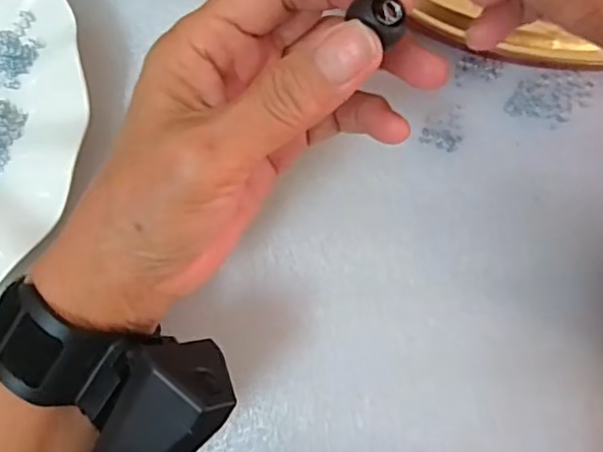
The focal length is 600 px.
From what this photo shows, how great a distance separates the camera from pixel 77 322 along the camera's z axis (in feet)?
0.676

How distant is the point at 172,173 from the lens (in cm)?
17.9

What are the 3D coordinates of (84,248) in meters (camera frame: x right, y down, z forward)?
(-0.075, 0.008, 0.199)

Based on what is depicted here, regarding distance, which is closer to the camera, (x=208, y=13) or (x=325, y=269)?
(x=208, y=13)

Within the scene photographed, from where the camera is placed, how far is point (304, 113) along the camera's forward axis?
184 millimetres

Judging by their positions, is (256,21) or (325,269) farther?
(325,269)

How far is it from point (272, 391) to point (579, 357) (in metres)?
0.131

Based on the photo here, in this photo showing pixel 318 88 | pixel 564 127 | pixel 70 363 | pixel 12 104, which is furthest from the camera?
pixel 564 127

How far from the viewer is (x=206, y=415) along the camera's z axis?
20.2cm

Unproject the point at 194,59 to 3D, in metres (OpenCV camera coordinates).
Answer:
(-0.035, -0.054, 0.189)

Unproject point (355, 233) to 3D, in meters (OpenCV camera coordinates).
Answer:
(0.023, 0.003, 0.278)

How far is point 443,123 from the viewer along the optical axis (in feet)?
0.921

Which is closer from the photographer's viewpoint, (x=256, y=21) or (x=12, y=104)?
(x=256, y=21)

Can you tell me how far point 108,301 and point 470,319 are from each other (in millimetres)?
158

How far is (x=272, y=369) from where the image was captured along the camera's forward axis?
0.269 metres

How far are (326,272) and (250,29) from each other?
0.120 m

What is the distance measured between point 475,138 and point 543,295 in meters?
0.073

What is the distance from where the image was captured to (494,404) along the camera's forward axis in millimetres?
281

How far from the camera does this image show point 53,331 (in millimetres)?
203

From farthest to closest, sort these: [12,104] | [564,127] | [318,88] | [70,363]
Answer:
[564,127] > [12,104] > [70,363] > [318,88]

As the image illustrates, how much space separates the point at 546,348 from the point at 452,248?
5.7 centimetres

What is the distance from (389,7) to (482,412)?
0.180 m

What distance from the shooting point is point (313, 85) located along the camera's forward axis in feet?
0.601
